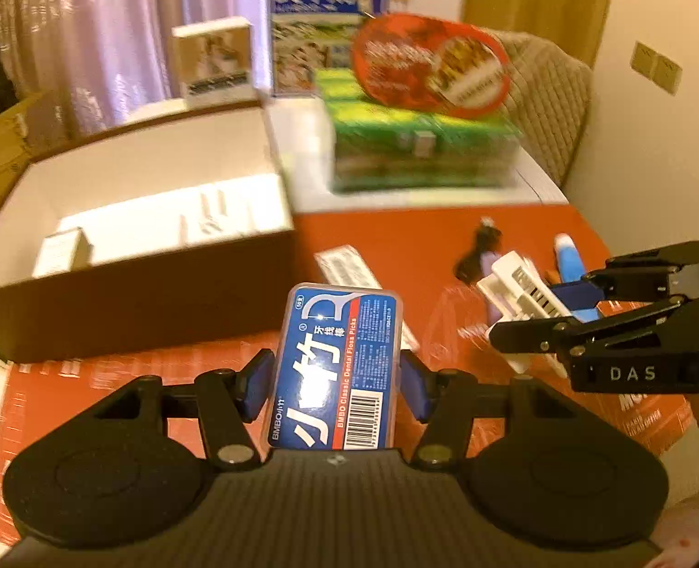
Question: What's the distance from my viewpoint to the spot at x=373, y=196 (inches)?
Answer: about 17.1 in

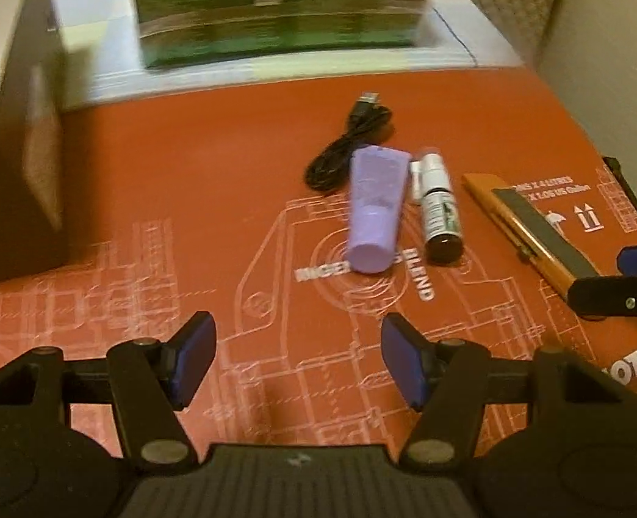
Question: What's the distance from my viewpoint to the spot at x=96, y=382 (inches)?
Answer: about 3.5 in

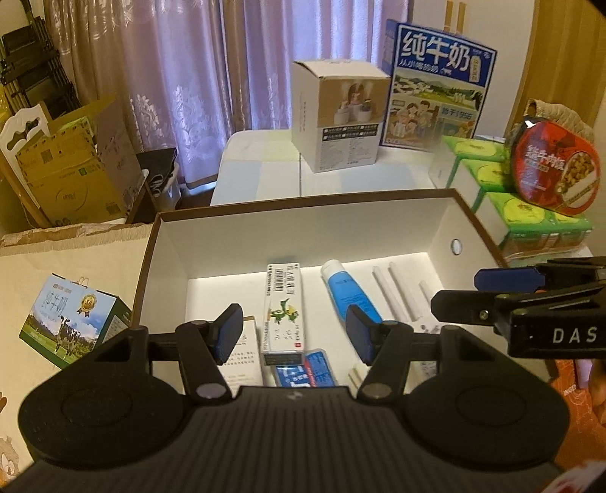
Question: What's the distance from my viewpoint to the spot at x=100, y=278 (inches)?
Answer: about 26.8 in

